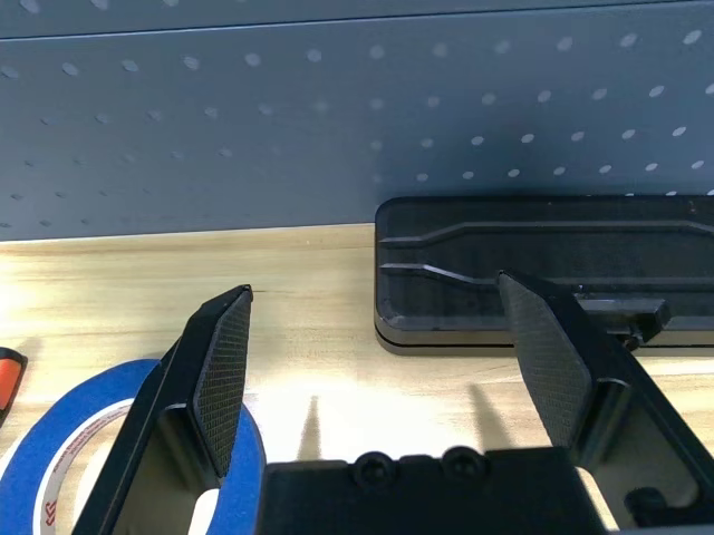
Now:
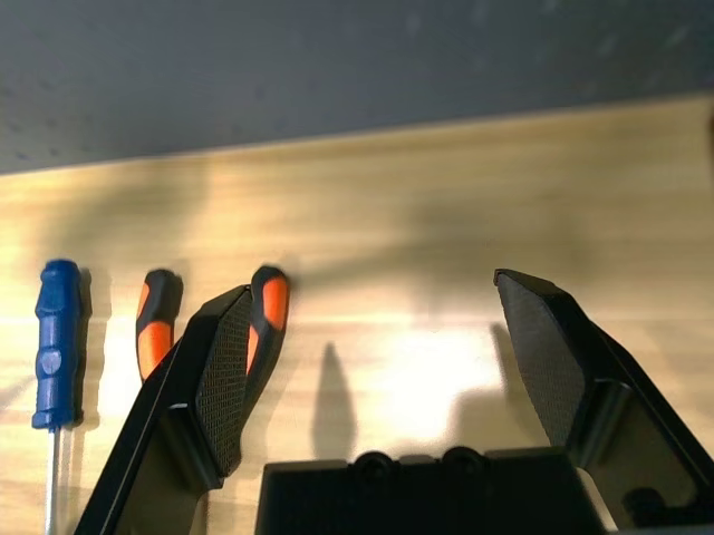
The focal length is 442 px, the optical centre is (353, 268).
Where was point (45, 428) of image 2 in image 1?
out of view
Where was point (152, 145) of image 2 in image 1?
out of view
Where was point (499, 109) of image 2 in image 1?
[236, 213]
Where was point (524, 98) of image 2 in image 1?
[254, 206]
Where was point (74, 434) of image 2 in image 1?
out of view
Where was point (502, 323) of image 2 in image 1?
hidden
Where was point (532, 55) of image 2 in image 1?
[246, 175]
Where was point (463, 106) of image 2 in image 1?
[207, 209]
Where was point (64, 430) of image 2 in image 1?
out of view
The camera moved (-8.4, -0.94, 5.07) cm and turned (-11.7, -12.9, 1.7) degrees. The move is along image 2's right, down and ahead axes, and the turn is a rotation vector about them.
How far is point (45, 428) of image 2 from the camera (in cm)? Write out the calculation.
In image 1: out of view, so can't triangulate
Estimated depth: about 21.5 cm
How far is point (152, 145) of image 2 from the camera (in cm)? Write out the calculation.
In image 1: out of view, so can't triangulate
Estimated depth: about 24.8 cm
